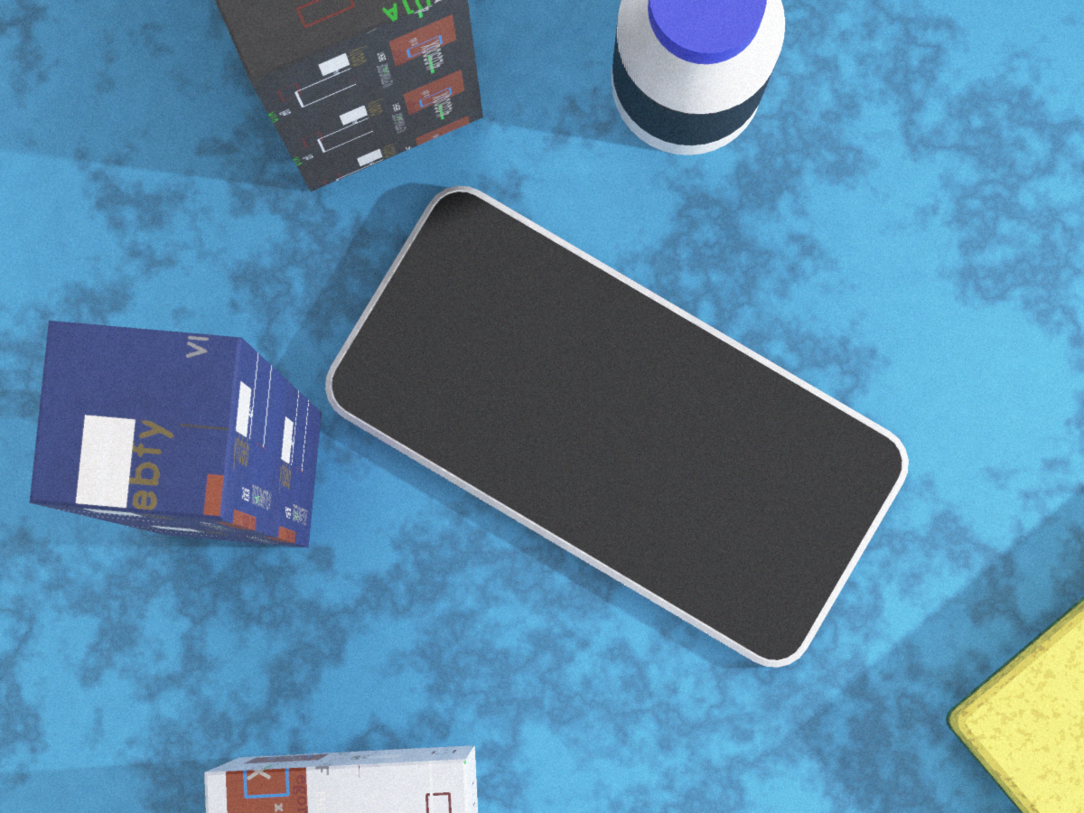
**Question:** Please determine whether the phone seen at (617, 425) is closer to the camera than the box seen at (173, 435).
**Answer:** no

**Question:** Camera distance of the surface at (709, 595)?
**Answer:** 72.5 cm

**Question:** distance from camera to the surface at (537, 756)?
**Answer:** 72.9 cm

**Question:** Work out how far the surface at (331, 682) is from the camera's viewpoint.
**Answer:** 73.1 cm

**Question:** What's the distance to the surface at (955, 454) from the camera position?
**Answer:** 73.6 cm

